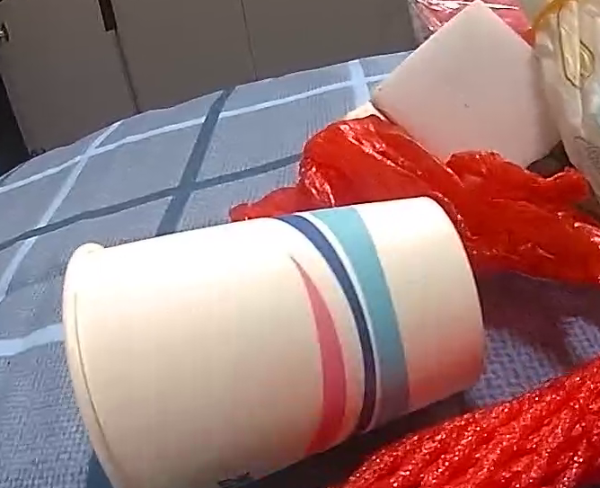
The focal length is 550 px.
Operator: I'm checking: the surface at (108, 397) further than 20 centimeters from the camera? Return a boolean.
Robot: false
Operator: Camera-to-surface at (494, 261) range? Use cm. No need to be exact.
Robot: 14 centimeters
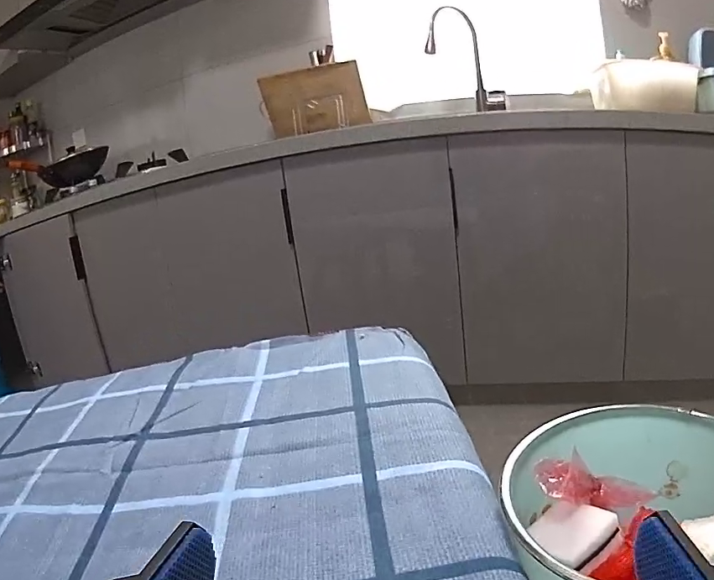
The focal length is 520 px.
Operator: I'm checking: the surface at (505, 426) further than 64 centimeters from the camera? Return a boolean.
Robot: true
Operator: Camera-to-surface at (574, 517) range? Use cm. No need to be exact.
Robot: 31 centimeters
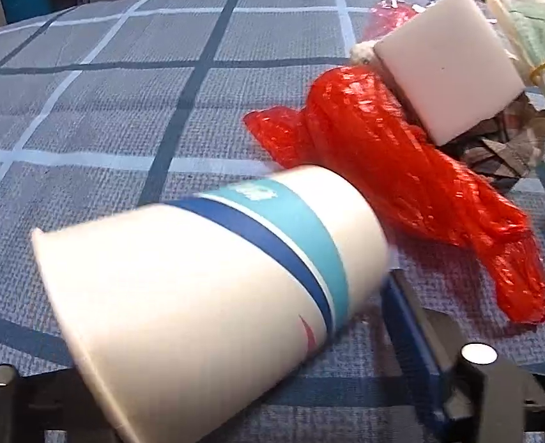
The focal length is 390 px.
Operator: I'm checking: the surface at (423, 247) further than 30 centimeters from the camera? Return a boolean.
Robot: false
Operator: Camera-to-surface at (91, 255) range? Use cm. No need to be exact.
Robot: 7 centimeters
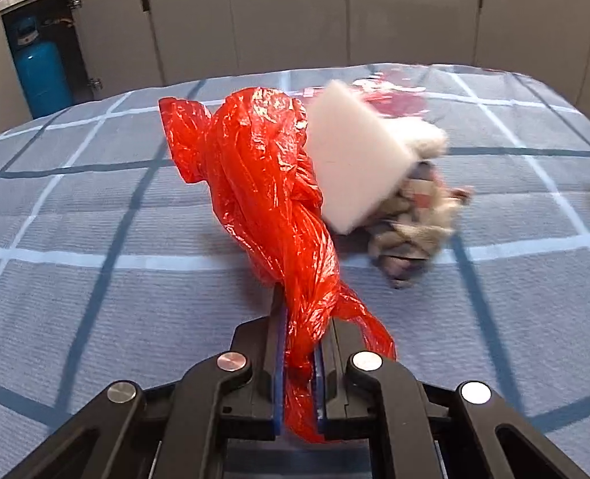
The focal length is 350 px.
Operator: I'm checking: the surface at (51, 314) further than 40 centimeters from the camera? Return a boolean.
Robot: false
Operator: Camera-to-surface at (278, 175) range? Use cm. No need to be exact.
Robot: 11 centimeters
